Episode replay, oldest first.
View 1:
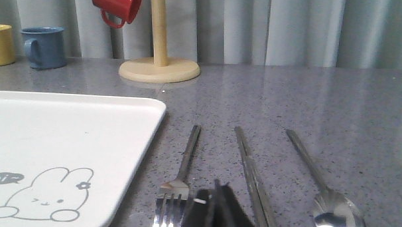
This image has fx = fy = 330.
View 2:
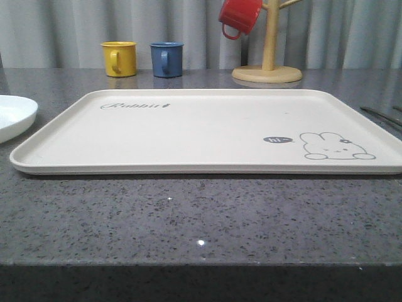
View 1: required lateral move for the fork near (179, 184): left
